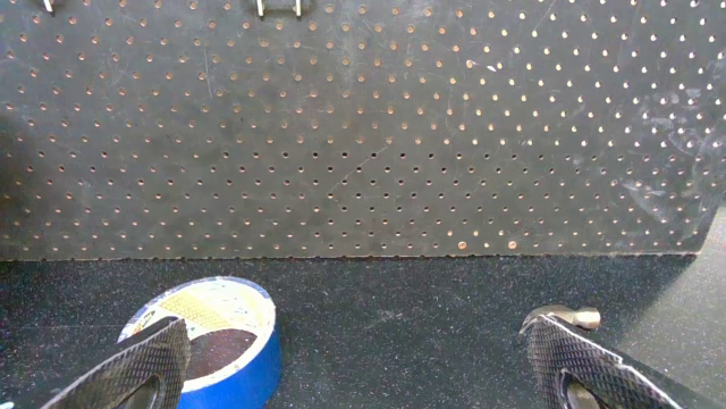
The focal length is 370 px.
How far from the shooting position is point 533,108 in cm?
31.7

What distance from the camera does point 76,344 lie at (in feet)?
0.890

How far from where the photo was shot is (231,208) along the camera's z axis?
1.112 ft

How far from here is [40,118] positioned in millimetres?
301

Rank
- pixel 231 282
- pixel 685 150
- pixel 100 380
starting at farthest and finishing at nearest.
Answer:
1. pixel 685 150
2. pixel 231 282
3. pixel 100 380

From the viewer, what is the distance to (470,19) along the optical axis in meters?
0.287

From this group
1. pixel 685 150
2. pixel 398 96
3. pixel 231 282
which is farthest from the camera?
pixel 685 150

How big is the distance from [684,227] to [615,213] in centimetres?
8.0

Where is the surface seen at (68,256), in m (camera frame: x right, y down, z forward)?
(-0.277, 0.045, 0.349)

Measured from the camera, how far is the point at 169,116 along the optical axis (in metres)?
0.306

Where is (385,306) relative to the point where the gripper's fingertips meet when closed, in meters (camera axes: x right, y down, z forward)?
(0.020, 0.052, 0.214)

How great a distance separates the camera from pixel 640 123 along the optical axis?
0.327 meters

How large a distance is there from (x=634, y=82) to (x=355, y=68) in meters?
0.237

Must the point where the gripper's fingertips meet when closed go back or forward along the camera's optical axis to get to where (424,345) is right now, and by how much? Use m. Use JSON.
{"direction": "forward", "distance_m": 0.179}

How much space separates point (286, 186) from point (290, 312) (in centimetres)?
10.9

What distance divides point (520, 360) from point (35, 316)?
376 millimetres

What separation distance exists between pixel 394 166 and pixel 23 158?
316 mm

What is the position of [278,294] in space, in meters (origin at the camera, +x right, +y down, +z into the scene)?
(-0.071, 0.075, 0.320)

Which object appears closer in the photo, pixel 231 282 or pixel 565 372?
pixel 565 372

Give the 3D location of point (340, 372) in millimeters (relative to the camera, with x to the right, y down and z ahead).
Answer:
(-14, 114, 258)

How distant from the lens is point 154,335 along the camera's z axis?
0.082 metres

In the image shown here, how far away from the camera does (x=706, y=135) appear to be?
0.334 meters

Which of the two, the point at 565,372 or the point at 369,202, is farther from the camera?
the point at 369,202

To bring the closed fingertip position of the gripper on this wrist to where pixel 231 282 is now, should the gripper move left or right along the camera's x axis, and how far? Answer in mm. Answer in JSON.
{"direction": "left", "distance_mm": 91}

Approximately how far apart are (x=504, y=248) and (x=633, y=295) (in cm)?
11.5

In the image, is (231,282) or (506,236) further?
(506,236)

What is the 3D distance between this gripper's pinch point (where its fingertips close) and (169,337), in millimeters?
47
